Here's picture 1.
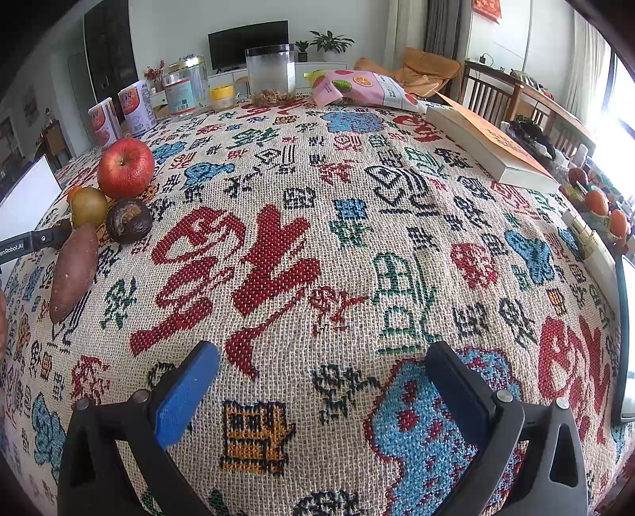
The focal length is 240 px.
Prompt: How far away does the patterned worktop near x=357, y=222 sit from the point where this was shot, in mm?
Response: About 162 millimeters from the camera.

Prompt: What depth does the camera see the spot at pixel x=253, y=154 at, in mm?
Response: I'd estimate 220 millimeters.

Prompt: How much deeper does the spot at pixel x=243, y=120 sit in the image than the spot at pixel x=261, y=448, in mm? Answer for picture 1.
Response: It's 221 millimeters deeper.

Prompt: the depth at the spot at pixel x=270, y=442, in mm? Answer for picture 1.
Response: The depth is 84 millimeters.

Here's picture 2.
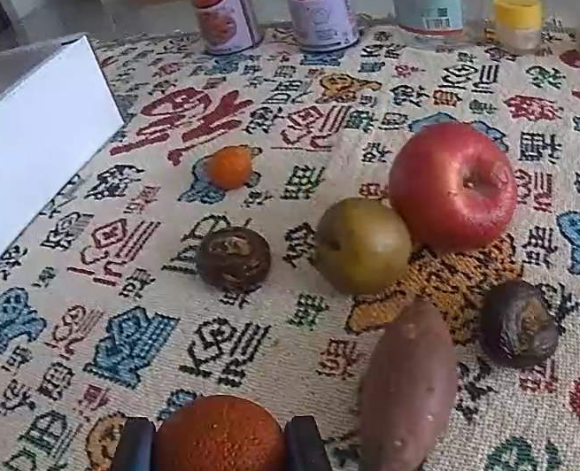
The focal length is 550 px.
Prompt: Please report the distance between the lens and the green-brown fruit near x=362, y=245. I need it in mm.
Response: It's roughly 254 millimeters from the lens.

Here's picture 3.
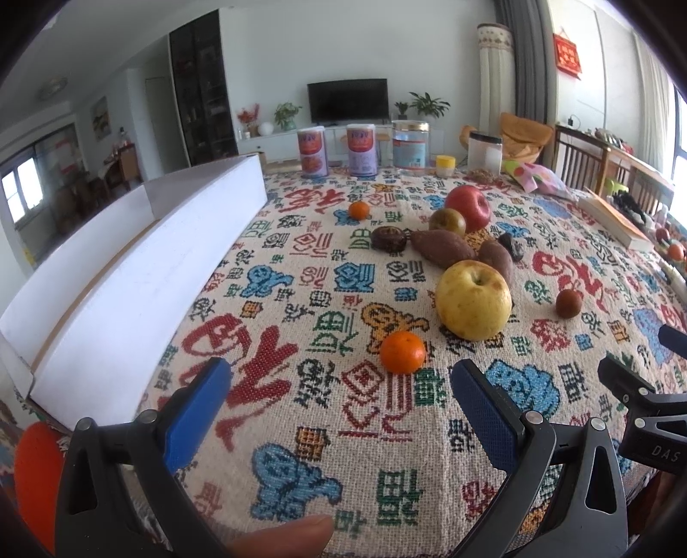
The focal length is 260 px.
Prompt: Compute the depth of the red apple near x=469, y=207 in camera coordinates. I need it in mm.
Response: I'd say 301 millimeters.

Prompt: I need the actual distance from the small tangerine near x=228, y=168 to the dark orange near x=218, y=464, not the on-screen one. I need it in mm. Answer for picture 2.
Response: roughly 281 millimeters

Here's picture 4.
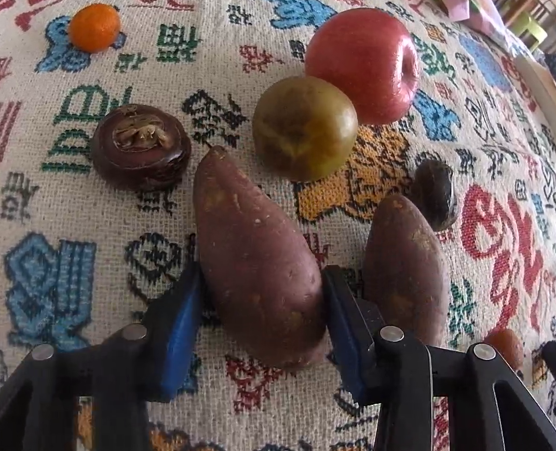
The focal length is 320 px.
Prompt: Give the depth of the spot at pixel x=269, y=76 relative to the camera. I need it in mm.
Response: Close to 175 millimeters.

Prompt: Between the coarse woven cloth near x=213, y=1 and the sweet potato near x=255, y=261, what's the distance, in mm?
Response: Around 193 millimeters, point to point.

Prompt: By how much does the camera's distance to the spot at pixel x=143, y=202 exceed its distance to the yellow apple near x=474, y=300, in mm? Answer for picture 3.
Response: My estimate is 273 millimeters.

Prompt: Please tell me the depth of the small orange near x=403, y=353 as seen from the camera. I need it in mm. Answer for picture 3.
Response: Its depth is about 176 millimeters.

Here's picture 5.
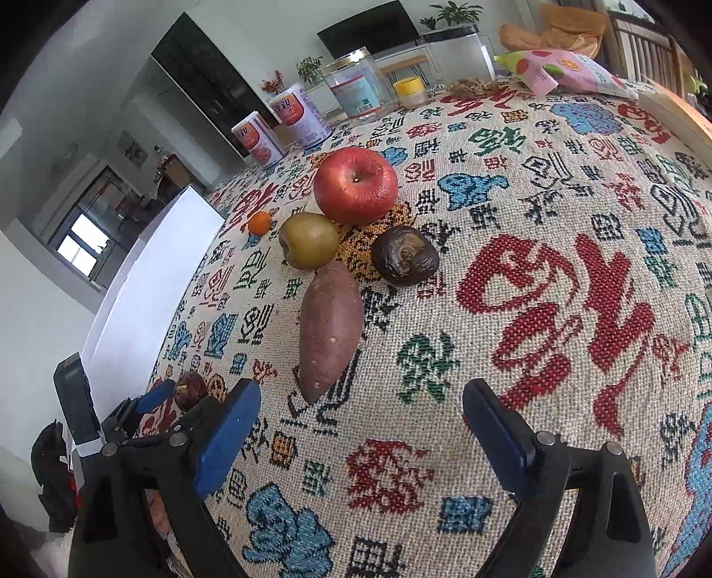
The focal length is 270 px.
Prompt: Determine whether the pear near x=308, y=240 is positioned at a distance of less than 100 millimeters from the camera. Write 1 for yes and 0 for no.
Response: 0

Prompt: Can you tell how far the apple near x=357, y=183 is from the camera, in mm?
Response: About 189 millimeters from the camera.

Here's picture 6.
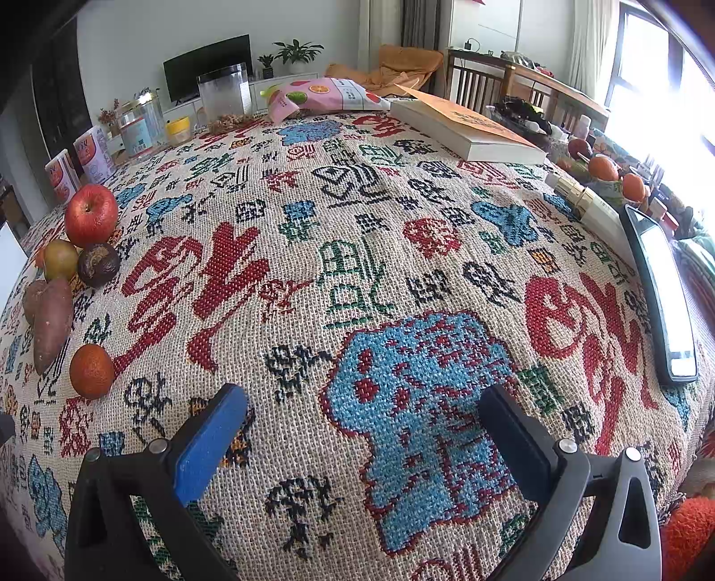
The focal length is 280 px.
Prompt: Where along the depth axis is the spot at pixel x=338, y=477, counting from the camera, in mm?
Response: The camera is 90 millimeters from the spot at pixel x=338, y=477.

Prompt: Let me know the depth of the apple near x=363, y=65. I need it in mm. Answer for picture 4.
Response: I'd say 133 millimeters.

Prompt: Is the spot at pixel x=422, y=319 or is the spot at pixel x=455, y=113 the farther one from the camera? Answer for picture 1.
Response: The spot at pixel x=455, y=113 lies farther out.

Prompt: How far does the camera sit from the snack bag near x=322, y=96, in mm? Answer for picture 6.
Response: The depth is 321 millimeters.

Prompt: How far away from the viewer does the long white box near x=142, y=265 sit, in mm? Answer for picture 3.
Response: Looks like 185 millimeters.

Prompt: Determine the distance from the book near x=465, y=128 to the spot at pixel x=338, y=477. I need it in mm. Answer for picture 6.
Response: Close to 338 millimeters.

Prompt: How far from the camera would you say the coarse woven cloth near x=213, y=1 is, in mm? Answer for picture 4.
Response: The camera is 184 millimeters from the coarse woven cloth near x=213, y=1.

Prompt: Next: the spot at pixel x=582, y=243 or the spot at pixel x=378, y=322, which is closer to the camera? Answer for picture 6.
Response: The spot at pixel x=378, y=322, by the look of it.

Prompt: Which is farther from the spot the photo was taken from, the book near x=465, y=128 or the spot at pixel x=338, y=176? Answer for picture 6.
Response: The book near x=465, y=128, by depth.

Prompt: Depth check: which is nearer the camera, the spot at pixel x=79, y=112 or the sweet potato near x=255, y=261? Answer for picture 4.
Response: The sweet potato near x=255, y=261 is the nearer one.

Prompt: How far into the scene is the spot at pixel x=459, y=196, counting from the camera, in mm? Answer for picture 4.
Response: The depth is 195 millimeters.

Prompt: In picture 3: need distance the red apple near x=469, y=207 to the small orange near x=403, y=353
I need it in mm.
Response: Around 228 millimeters.

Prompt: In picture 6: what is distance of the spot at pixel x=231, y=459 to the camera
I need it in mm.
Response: Close to 91 millimeters.

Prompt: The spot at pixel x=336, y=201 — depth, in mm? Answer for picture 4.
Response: Roughly 160 millimeters from the viewpoint.

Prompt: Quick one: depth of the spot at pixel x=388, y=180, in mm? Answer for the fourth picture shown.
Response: Roughly 177 millimeters.

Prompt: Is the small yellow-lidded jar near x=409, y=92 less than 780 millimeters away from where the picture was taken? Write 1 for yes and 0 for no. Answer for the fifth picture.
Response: 1

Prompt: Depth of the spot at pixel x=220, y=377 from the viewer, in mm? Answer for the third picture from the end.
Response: 116 millimeters from the camera.

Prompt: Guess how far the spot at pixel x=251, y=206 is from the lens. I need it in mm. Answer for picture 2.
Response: It's 355 millimeters away.

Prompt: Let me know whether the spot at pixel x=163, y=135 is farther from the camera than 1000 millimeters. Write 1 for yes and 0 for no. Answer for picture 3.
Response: 1

